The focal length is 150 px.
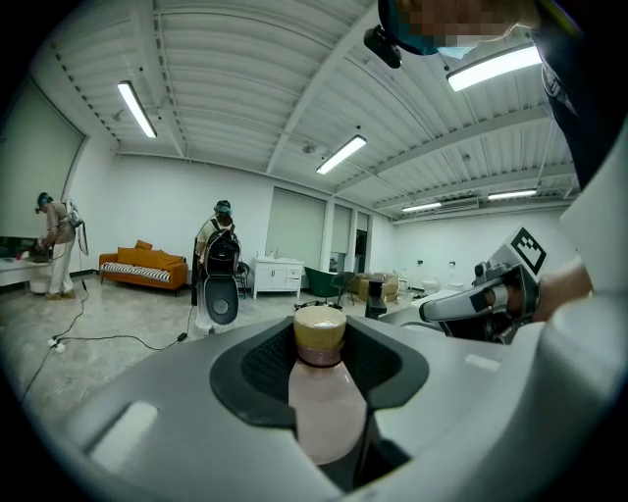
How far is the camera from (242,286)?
106.17 inches

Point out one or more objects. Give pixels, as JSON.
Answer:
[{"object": "small pale bottle", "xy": [325, 416]}, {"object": "tan cap", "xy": [321, 333]}]

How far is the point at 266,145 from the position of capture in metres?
2.263

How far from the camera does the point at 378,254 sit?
184.76 inches

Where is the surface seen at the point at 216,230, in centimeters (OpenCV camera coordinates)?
(-93.8, -17.8, 124.1)

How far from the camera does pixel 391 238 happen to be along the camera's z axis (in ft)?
16.492

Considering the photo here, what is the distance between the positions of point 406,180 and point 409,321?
3.466 m

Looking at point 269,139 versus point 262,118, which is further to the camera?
point 269,139

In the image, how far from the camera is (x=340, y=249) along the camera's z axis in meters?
4.292

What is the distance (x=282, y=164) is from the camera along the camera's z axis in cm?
285.2

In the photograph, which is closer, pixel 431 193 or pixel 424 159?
pixel 424 159

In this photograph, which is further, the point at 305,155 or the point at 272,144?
the point at 305,155

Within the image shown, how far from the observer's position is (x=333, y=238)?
4.172 metres

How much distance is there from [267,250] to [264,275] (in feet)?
2.449

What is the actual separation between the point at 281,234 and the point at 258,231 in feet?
1.763

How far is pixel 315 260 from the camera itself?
386.7cm

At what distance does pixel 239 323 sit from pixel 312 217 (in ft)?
9.607

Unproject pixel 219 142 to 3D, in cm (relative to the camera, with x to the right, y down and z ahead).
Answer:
(-176.9, -197.1, 208.1)
